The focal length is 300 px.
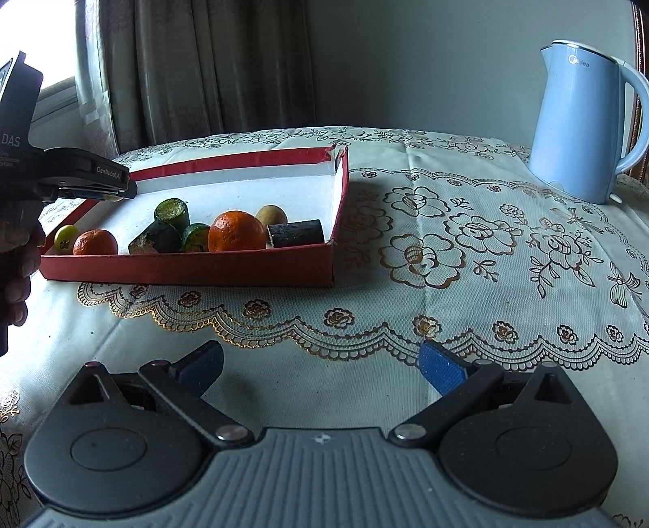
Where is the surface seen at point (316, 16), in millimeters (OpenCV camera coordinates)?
(-21, -1041, 923)

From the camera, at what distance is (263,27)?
2.821 ft

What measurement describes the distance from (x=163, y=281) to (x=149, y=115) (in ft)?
2.32

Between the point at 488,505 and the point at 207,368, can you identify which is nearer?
the point at 488,505

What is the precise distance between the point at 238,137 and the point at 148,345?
49.4 cm

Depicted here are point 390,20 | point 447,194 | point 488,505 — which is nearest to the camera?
point 488,505

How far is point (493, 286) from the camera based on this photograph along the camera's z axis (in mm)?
188

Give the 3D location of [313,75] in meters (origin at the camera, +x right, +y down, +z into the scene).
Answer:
(-0.034, -0.829, 1.102)

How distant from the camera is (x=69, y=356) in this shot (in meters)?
0.15

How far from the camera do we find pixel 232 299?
0.20 metres

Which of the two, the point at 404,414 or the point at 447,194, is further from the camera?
the point at 447,194

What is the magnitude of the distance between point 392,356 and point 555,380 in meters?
0.10

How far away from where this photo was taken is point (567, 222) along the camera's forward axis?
255 mm

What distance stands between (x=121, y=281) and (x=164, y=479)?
0.718 feet

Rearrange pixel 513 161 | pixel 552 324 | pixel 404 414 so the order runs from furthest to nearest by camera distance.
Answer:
pixel 513 161
pixel 552 324
pixel 404 414

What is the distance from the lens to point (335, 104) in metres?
1.13

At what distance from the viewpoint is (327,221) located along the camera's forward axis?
0.26 meters

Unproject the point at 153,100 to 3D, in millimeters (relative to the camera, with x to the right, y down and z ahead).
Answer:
(-448, -452, 628)

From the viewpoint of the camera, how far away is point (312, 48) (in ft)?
3.37

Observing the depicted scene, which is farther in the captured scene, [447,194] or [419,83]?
[419,83]

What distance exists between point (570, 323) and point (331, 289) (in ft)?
0.56

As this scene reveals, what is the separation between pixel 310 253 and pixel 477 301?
0.11 meters

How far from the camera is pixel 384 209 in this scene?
277 millimetres
